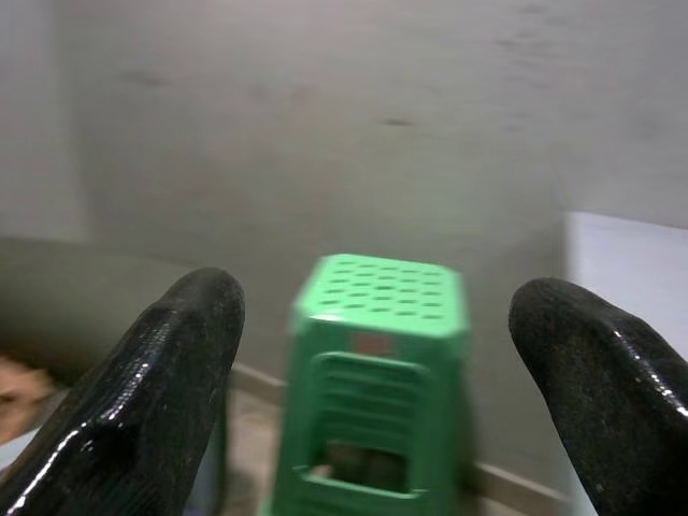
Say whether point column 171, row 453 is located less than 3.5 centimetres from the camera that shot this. no
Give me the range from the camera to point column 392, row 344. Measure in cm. 66.4
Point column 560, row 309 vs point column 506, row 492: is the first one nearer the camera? yes
